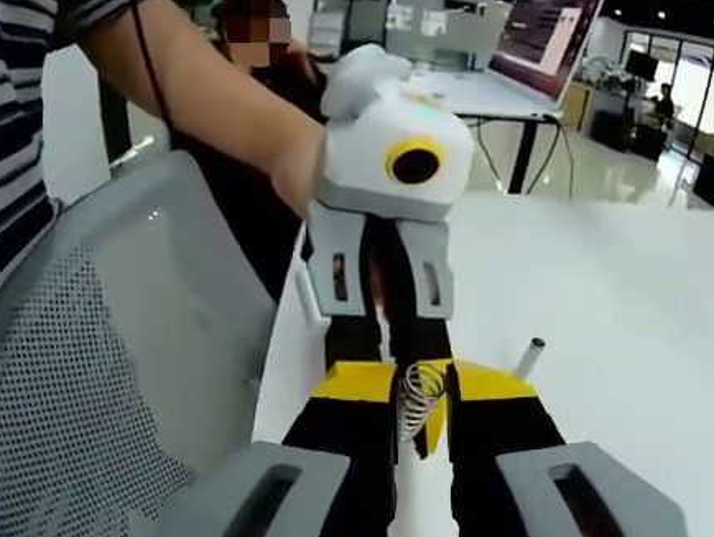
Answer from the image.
Quick one: depth of the point at x=185, y=457? Roughly is fine. Answer in a sentence.
=> The z-distance from the camera to the point at x=185, y=457 is 191 mm.
Of the point at x=527, y=392 and the point at x=601, y=79, which sits deeper in the scene? Answer in a sentence.
=> Of the point at x=527, y=392 and the point at x=601, y=79, the one sitting further away is the point at x=601, y=79.
Is it the point at x=352, y=38 or the point at x=471, y=198 that's farther from the camera? Answer in a sentence.
=> Between the point at x=352, y=38 and the point at x=471, y=198, the object deeper in the scene is the point at x=352, y=38.
Could you check if the point at x=147, y=42 is closer to the camera than 100 mm? Reply YES or NO.
=> NO.
What's the range from the camera to the point at x=130, y=292? Roughly is fine. Answer in a sentence.
=> The camera sees the point at x=130, y=292 at a depth of 193 mm.
how far away is the point at x=471, y=198 from the point at x=185, y=457
Roughly is fine. Answer in a sentence.
=> The vector from the point at x=185, y=457 to the point at x=471, y=198 has a length of 534 mm.
